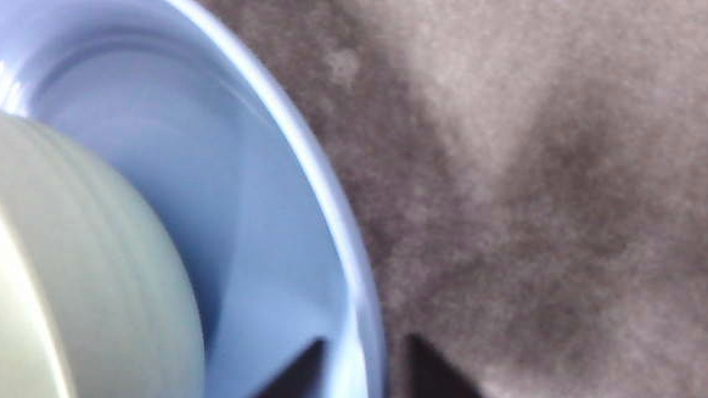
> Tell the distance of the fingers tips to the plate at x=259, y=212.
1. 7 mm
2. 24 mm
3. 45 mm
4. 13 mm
3.
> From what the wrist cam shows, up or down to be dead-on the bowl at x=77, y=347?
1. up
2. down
1.
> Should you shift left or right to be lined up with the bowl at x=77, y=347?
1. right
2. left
2.
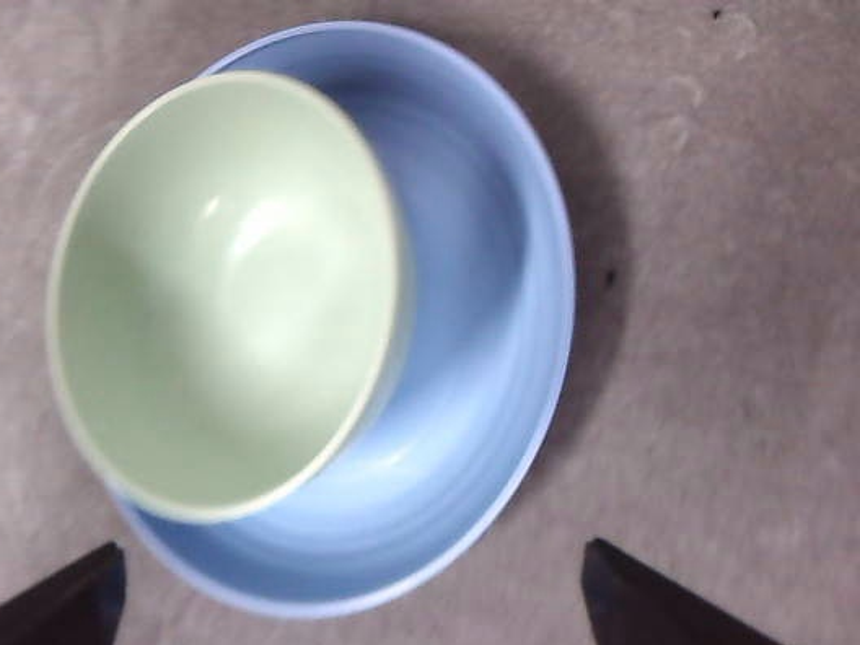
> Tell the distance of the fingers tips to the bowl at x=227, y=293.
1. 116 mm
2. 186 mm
2.
